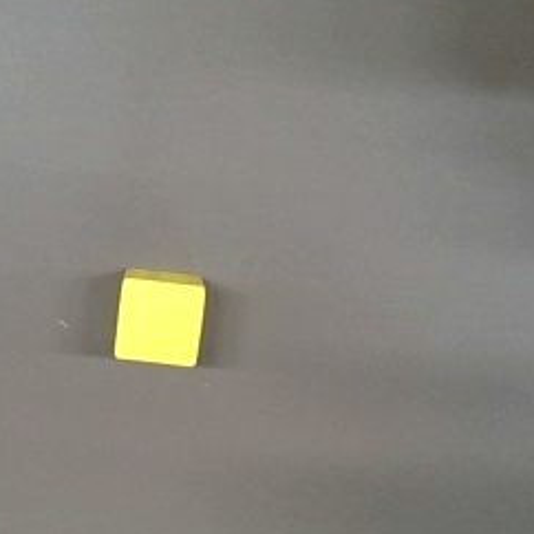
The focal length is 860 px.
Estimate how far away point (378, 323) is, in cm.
55.9
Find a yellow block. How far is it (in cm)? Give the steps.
Position in the image: (159, 303)
Edges: (156, 363), (165, 271)
Size in the image = √((165 - 156)² + (363 - 271)²) = 92 px
Physical size ≈ 5.7 cm
Depth = focal length · physical size / size in the image = 860 · 5.7 / 92 = 53.3 cm
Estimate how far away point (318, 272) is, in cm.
55.4
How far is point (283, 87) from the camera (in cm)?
53.7
